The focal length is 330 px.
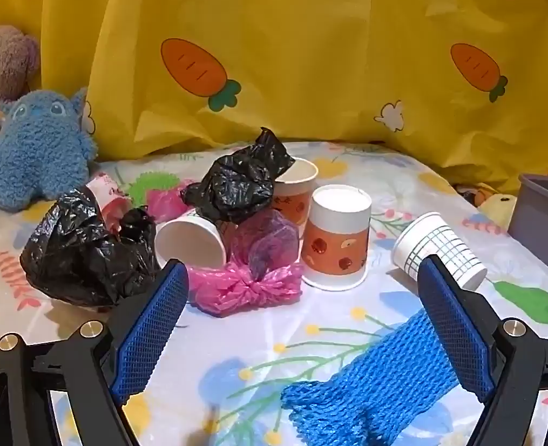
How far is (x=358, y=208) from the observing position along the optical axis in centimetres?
27.0

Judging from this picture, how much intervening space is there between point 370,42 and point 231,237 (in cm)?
36.0

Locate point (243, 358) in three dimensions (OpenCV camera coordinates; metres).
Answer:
(-0.024, 0.101, 0.231)

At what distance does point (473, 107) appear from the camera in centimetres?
57.1

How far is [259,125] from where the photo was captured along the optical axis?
56.5 cm

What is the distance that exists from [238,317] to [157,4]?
1.530ft

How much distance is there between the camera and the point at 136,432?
6.63 inches

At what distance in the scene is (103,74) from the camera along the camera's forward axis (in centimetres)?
40.4

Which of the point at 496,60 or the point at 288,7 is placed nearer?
the point at 288,7

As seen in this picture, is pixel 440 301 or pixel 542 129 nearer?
pixel 440 301

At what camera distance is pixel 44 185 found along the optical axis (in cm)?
39.2

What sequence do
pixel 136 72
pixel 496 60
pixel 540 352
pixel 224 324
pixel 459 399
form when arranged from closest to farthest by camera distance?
pixel 540 352 < pixel 459 399 < pixel 224 324 < pixel 136 72 < pixel 496 60

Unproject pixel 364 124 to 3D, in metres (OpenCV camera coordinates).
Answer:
(0.155, -0.167, 0.530)

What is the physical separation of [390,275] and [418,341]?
0.095 meters

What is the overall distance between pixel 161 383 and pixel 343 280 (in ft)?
0.592

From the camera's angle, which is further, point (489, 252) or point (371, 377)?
point (489, 252)

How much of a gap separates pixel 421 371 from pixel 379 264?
0.141 meters

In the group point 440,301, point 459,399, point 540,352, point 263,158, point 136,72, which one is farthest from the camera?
point 136,72

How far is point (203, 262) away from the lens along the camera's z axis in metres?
0.286

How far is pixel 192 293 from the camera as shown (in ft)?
0.878

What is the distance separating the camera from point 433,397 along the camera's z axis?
190mm

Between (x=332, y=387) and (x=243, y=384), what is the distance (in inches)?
2.39

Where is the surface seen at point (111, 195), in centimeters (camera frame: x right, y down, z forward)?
(-16.4, -2.3, 30.2)
